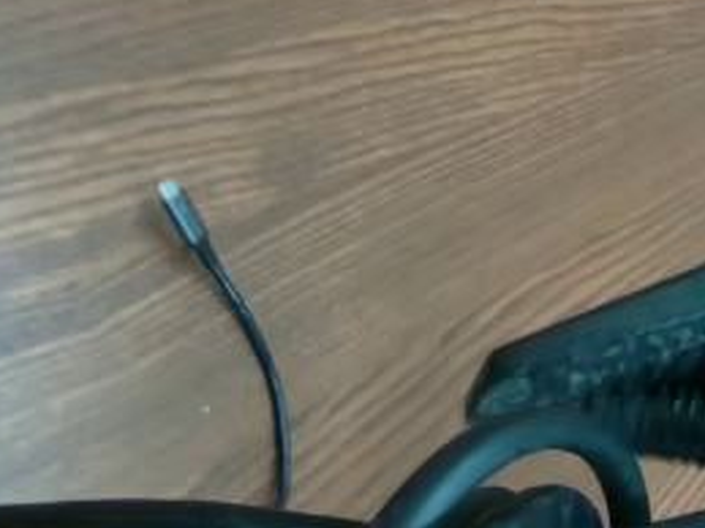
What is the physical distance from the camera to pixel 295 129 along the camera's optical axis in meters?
0.433

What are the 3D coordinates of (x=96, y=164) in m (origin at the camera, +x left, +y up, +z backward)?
(0.104, 0.040, -0.366)

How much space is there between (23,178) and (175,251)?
0.220ft

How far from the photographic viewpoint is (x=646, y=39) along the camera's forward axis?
654 millimetres

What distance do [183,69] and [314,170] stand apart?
7.6 cm

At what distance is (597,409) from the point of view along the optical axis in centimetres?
12.0

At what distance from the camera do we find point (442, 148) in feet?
1.615

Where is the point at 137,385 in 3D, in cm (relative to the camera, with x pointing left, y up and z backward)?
(8.5, -4.8, -34.9)

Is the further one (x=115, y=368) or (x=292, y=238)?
(x=292, y=238)

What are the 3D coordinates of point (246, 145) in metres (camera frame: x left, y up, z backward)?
(0.049, 0.054, -0.414)

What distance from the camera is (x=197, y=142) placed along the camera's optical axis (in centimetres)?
39.7

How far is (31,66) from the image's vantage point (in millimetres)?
361

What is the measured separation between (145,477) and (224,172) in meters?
0.140

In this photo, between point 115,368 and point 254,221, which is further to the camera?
point 254,221

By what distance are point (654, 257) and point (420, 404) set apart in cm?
23.7

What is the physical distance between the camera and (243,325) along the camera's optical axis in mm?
386

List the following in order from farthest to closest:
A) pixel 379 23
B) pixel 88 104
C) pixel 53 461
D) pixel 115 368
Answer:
pixel 379 23 → pixel 88 104 → pixel 115 368 → pixel 53 461

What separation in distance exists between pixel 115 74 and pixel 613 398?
311 mm

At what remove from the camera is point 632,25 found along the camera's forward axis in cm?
64.8

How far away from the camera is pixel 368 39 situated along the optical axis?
1.578 feet

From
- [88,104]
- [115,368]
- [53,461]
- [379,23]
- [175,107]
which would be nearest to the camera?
[53,461]

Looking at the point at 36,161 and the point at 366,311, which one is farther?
the point at 366,311

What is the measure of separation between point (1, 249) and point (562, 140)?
0.354 meters
